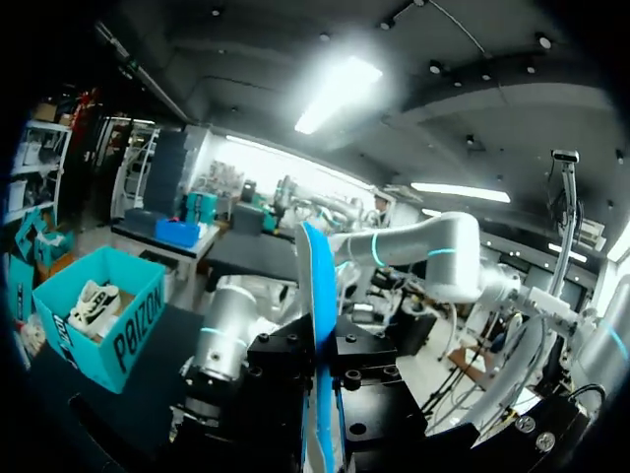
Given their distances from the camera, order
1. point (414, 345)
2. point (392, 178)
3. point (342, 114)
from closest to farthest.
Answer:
point (414, 345), point (342, 114), point (392, 178)

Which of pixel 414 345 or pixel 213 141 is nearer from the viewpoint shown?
pixel 414 345

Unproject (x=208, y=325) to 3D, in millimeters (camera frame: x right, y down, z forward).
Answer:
(-220, 163, 341)

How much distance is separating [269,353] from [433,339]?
3473 mm

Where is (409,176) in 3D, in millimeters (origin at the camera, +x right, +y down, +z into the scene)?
(2307, -1696, 4908)

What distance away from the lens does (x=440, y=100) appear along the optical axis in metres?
1.566

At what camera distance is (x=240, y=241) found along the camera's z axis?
1850mm

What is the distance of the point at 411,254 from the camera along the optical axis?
43.4 cm

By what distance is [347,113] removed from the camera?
3035mm

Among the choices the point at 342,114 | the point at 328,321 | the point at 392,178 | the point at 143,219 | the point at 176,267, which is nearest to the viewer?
the point at 328,321

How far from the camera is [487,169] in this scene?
8.924 feet

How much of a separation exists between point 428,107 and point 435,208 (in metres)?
4.324

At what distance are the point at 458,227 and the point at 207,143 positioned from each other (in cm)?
560.7

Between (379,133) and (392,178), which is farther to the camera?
(392,178)

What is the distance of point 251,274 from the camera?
127.8 centimetres

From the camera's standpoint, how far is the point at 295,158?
4.862 metres

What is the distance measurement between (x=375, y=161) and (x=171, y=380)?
5.357 m

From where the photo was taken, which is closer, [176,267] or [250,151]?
[176,267]

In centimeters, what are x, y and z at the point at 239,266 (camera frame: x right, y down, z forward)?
(-51.6, 15.7, 125.4)

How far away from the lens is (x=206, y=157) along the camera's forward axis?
14.238ft

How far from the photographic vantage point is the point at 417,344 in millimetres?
2011

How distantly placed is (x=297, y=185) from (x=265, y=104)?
327.1cm

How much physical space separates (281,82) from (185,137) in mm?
2116
